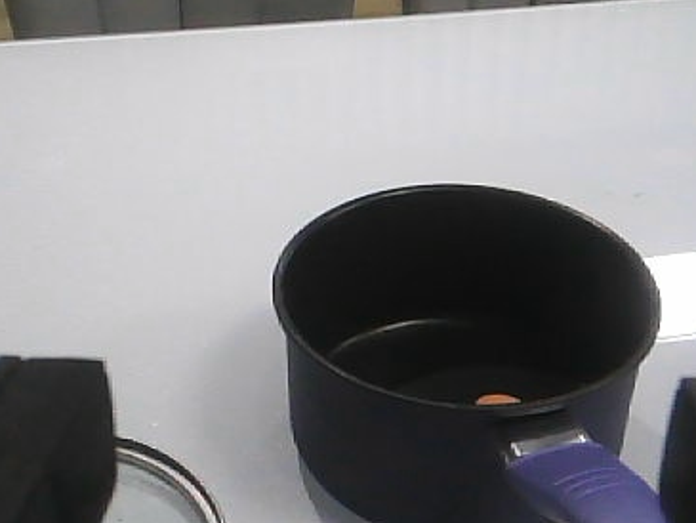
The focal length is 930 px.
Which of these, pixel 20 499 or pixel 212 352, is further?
pixel 212 352

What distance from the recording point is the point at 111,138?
719mm

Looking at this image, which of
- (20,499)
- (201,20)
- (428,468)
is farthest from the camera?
(201,20)

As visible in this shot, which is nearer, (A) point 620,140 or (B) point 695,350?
(B) point 695,350

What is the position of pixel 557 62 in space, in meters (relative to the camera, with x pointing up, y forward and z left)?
(0.184, 0.849, -0.194)

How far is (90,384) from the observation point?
0.333 feet

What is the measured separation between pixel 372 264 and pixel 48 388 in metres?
0.39

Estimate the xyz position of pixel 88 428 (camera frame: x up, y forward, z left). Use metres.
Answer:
(-0.017, 0.099, 0.027)

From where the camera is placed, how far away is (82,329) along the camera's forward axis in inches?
20.78

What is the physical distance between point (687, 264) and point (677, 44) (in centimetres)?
39.1

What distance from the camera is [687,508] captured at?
0.10 metres

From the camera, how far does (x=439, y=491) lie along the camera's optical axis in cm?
37.9

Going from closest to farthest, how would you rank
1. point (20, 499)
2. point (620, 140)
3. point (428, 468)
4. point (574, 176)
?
point (20, 499) < point (428, 468) < point (574, 176) < point (620, 140)

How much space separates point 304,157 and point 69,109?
0.21 metres

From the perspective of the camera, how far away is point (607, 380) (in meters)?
0.36

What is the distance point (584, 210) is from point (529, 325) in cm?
16.9

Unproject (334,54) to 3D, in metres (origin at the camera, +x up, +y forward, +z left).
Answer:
(0.193, 0.864, 0.013)

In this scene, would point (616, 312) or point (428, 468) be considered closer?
point (428, 468)

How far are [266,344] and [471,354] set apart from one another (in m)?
0.11

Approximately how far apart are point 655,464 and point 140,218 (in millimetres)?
359

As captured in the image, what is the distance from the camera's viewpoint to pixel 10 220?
2.041 feet

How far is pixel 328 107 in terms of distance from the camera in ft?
2.51

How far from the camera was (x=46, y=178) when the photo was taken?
0.67 meters
